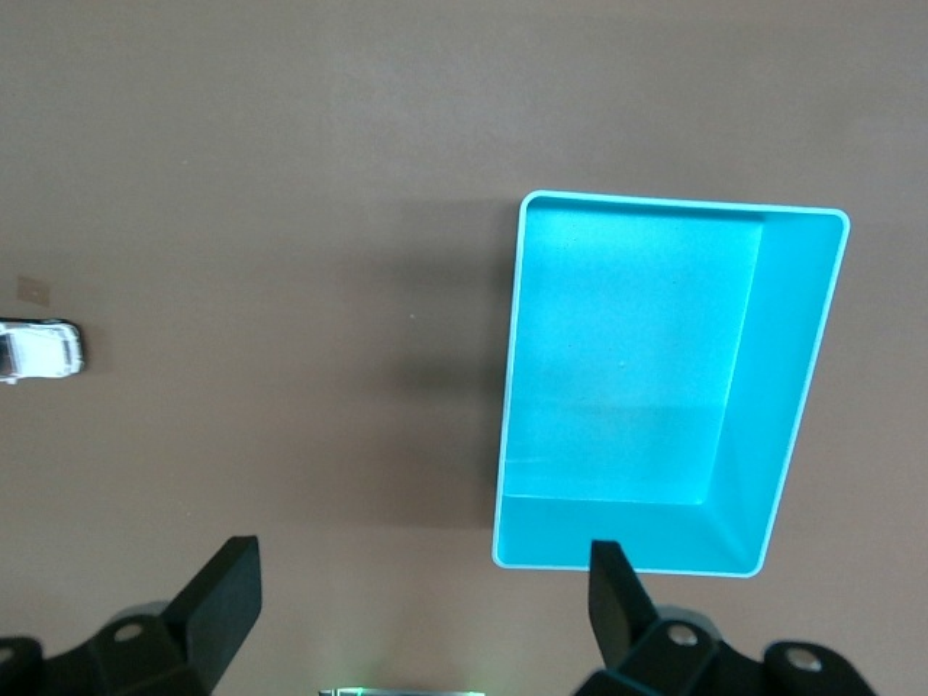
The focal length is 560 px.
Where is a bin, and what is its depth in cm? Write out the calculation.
Position in the image: (777, 380)
Endpoints: (656, 572), (685, 202)
Span in the image = √((685 − 656)² + (572 − 202)²) = 371 px
Actual span ≈ 32.8 cm
Distance = focal length × actual span ÷ span in the image = 560 × 32.8 ÷ 371 = 49.5 cm
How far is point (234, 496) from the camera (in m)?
0.58
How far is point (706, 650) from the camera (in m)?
0.10
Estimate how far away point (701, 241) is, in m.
0.51
